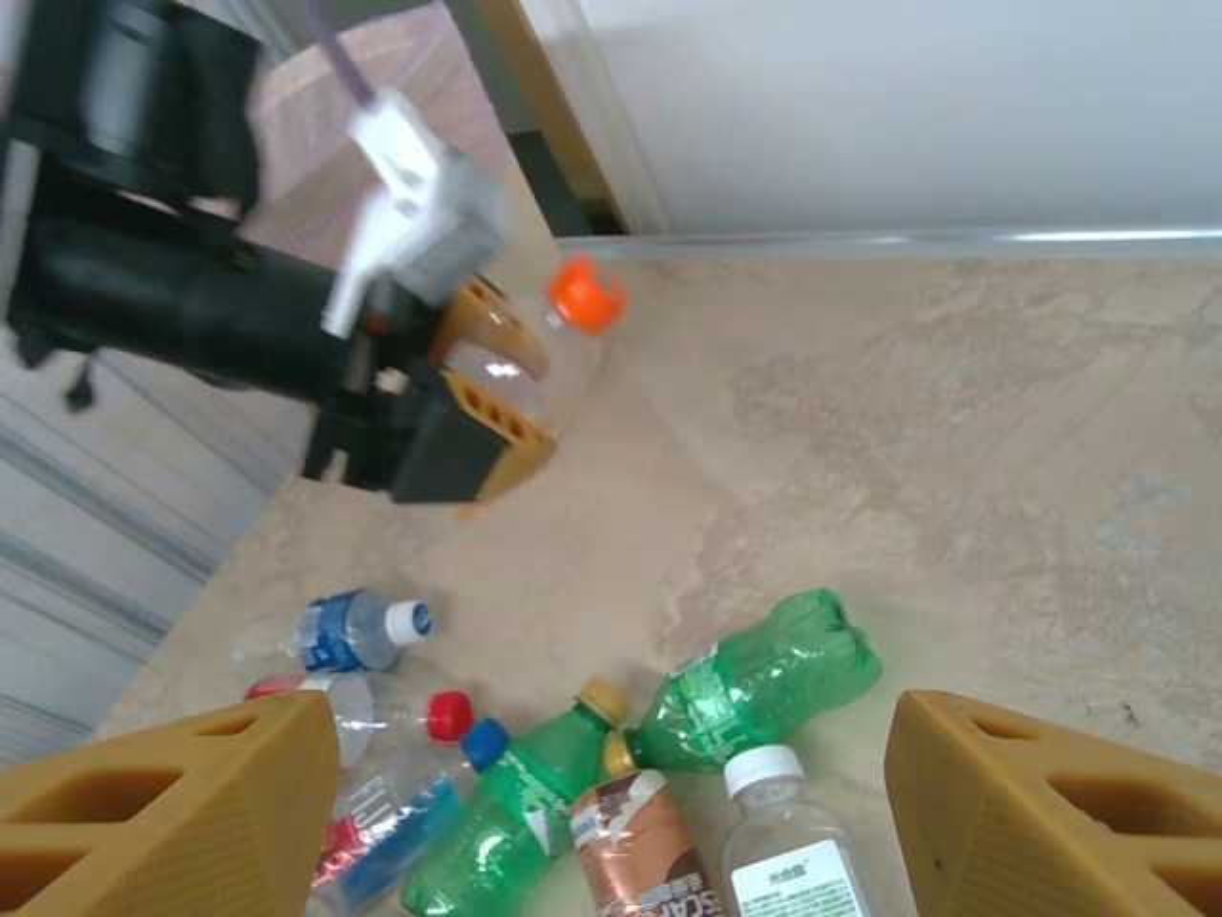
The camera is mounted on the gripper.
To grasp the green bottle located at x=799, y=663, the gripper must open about 5 centimeters.
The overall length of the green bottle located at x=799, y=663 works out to 16 centimeters.
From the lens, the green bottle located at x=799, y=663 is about 39 centimeters away.
